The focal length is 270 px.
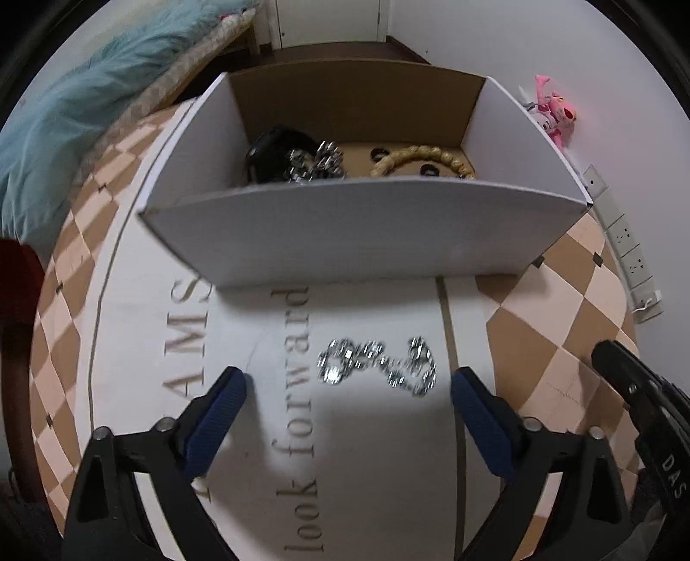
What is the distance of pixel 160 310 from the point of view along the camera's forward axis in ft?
0.42

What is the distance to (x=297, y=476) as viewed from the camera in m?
0.10

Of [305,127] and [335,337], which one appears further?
[305,127]

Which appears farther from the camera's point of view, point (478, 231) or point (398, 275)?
point (398, 275)

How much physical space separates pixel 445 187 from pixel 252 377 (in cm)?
11.2

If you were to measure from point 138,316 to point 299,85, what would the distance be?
0.577ft

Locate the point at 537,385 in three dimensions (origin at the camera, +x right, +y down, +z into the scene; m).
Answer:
(0.106, 0.051, 0.112)

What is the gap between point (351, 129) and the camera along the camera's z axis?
164mm

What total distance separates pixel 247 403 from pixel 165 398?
50 millimetres

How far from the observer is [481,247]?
107 millimetres

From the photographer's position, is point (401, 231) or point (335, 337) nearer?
point (401, 231)

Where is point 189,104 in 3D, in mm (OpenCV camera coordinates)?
(-199, -239, 227)

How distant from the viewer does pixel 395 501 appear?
0.09 meters

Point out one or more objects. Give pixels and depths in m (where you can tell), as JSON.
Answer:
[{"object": "power strip", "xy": [625, 242]}, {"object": "wooden bead bracelet", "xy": [424, 154]}, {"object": "white cardboard box", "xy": [366, 233], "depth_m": 0.093}, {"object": "sparkly silver chain", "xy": [377, 361]}, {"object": "white lettered mat", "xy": [280, 432], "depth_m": 0.106}]

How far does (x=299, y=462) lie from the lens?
10.1 centimetres

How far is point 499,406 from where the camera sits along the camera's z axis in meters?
0.08

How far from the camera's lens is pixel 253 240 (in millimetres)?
91

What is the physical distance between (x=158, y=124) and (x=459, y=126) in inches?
13.11
